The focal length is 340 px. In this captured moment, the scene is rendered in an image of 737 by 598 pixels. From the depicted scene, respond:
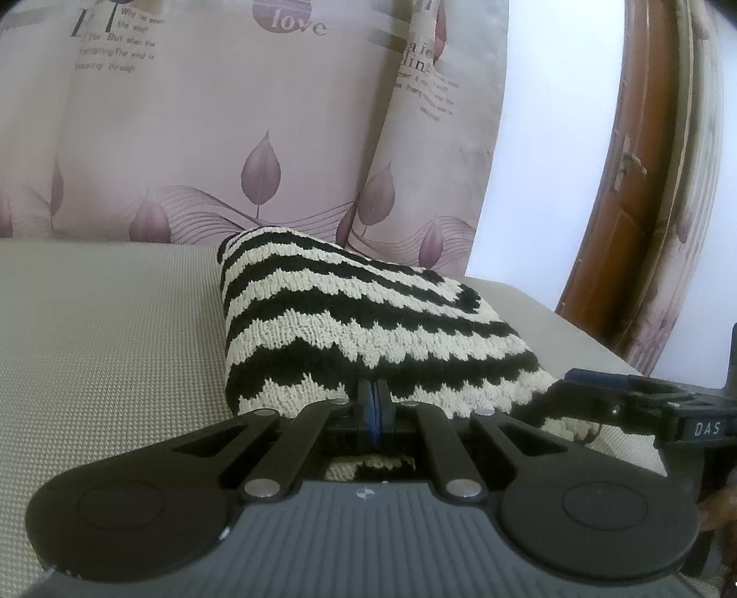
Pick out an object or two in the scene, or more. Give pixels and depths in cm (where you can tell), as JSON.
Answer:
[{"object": "beige mesh cushion", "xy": [106, 331]}, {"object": "wooden door", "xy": [617, 194], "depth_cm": 75.3}]

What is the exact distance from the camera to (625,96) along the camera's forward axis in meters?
0.60

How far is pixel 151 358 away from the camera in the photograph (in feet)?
0.53

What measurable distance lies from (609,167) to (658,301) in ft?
1.92

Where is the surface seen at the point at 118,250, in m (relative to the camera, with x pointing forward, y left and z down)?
(0.292, 0.266, -0.061)

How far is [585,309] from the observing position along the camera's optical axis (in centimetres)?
91.5

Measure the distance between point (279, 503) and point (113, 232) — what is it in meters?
0.41

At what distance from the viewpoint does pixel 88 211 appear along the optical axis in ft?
0.96

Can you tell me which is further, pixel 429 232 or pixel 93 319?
pixel 429 232

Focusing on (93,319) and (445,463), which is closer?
(445,463)

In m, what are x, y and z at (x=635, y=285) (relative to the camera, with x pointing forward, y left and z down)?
(0.967, -0.973, -0.082)

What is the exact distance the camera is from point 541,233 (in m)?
0.68

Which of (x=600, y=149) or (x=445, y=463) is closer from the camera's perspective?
(x=445, y=463)

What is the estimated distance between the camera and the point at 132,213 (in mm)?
327

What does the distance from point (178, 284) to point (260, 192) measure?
0.20 meters

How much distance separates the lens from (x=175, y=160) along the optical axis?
1.080 ft

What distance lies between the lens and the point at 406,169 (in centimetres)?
43.7

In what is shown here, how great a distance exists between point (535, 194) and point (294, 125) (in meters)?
0.50
